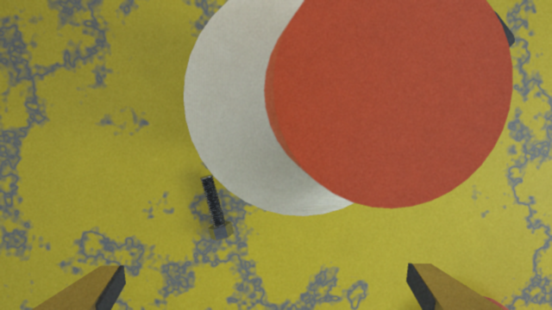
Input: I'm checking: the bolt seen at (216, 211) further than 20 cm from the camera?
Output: Yes
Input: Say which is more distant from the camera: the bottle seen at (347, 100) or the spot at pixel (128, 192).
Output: The spot at pixel (128, 192)
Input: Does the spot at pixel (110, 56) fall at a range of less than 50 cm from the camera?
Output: Yes
